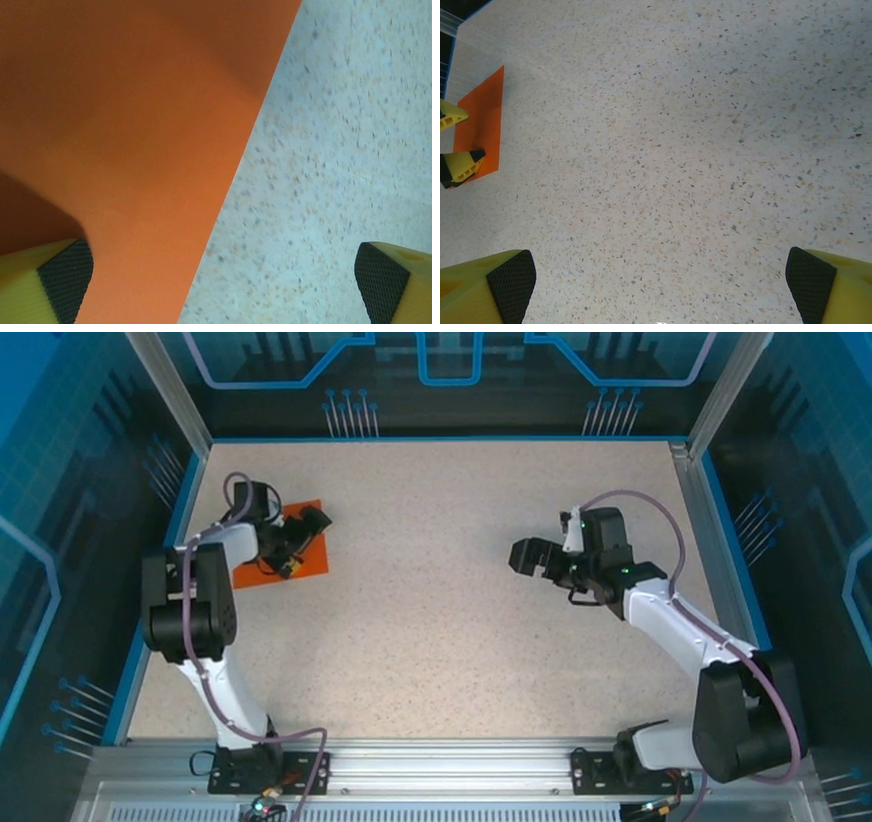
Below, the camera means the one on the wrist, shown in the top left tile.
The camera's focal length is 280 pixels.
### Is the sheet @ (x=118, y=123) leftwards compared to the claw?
yes

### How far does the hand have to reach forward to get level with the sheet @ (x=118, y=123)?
1.5 cm

